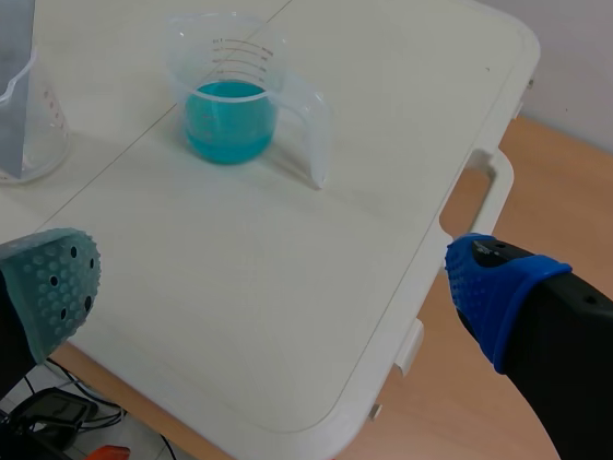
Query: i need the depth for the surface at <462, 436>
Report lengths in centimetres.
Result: I'd say 46.0 centimetres.
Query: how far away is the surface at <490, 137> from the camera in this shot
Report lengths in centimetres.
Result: Roughly 41.8 centimetres from the viewpoint.
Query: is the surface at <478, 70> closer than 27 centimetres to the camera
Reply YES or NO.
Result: NO.
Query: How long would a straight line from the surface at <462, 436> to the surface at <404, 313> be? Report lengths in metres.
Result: It's about 0.239 metres.
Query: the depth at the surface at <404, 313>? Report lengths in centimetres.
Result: Roughly 31.8 centimetres from the viewpoint.
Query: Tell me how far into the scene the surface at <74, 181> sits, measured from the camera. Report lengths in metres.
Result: 0.349 metres, roughly.
